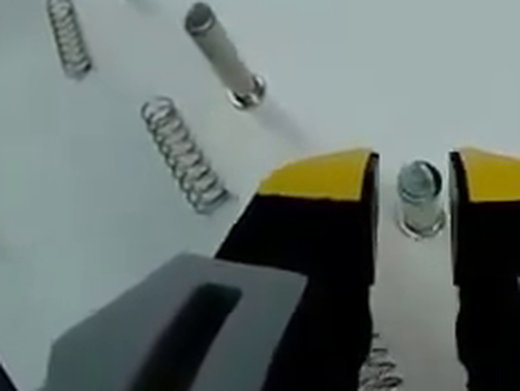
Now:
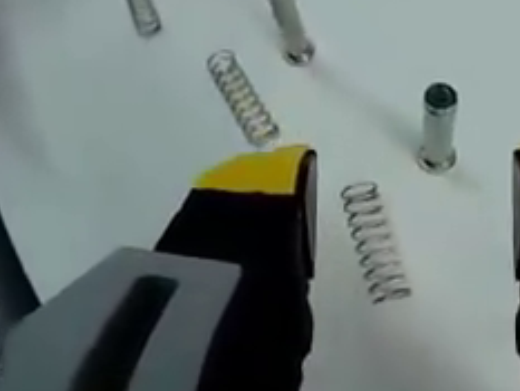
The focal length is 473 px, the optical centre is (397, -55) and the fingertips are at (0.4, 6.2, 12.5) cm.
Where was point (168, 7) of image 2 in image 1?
[100, 41]
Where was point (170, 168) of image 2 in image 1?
[115, 238]
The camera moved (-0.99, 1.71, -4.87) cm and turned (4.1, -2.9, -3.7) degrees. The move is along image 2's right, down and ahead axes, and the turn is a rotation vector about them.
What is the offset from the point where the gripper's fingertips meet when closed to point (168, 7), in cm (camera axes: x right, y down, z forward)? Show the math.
In image 1: (100, 41)
Lens distortion: too large to triangulate
Estimated depth ≈ 26.4 cm
Right of the camera ≈ -14.0 cm
Down from the camera ≈ 3.8 cm
Offset = (right, down, depth) - fingertips = (-14.0, 3.8, 26.4) - (0.4, 6.2, 12.5) = (-14.4, -2.4, 13.9) cm
Between the fingers? no
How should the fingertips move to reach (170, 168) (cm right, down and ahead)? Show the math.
In image 1: (115, 238)
Lens distortion: too large to triangulate
Estimated depth ≈ 18.6 cm
Right of the camera ≈ -10.7 cm
Down from the camera ≈ 10.5 cm
Offset = (right, down, depth) - fingertips = (-10.7, 10.5, 18.6) - (0.4, 6.2, 12.5) = (-11.1, 4.3, 6.1) cm
Between the fingers? no
